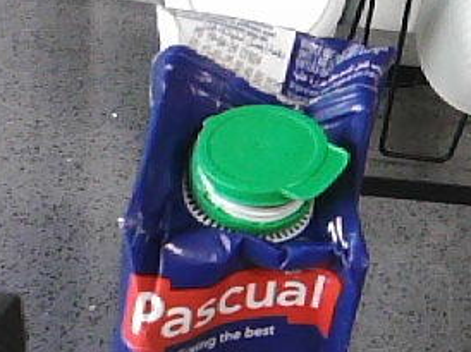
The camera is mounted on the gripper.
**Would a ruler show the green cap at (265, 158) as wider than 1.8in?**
No

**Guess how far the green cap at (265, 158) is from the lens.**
Its depth is about 7in.

